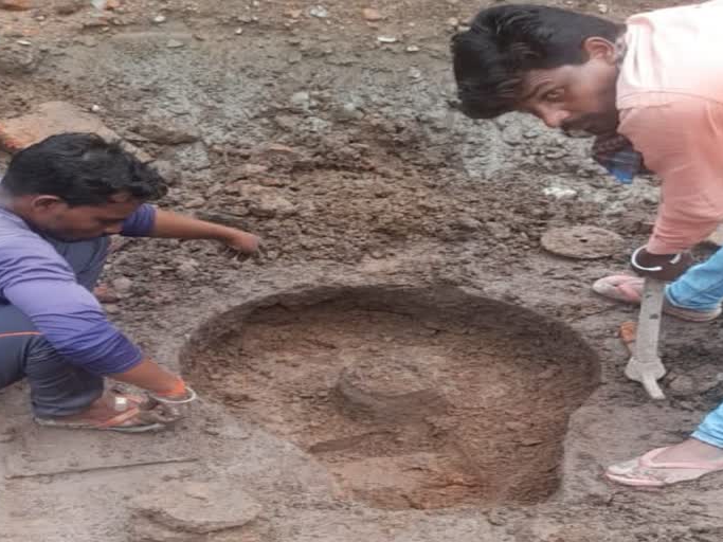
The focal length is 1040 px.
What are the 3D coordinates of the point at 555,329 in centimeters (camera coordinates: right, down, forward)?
(65, 20, 350)

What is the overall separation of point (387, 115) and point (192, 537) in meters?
2.51

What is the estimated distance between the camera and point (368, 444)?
3.29m

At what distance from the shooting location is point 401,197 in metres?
4.19

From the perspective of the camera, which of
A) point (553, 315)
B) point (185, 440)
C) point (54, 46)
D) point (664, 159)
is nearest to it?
point (664, 159)

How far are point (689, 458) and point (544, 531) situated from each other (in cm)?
46

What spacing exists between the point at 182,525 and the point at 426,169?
2.33 meters

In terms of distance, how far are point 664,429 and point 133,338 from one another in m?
1.64

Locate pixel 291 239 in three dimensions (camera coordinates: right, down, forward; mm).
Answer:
(-260, -116, 3885)

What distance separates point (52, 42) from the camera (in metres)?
4.57

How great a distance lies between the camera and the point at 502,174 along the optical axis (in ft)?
14.4

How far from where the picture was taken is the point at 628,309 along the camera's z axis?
3504mm

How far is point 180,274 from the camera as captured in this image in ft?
12.1

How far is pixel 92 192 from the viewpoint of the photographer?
268 cm

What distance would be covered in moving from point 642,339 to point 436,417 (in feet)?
2.34

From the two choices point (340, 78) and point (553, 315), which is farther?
point (340, 78)

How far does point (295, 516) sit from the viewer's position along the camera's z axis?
2.60 metres

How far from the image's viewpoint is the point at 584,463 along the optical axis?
2.79 metres

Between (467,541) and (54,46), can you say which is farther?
(54,46)

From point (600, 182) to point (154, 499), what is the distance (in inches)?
98.2

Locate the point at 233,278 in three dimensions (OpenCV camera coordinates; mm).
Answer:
(-452, 28, 3685)

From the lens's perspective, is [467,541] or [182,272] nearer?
[467,541]

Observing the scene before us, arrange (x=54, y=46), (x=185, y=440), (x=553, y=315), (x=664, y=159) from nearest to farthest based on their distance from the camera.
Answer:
(x=664, y=159)
(x=185, y=440)
(x=553, y=315)
(x=54, y=46)
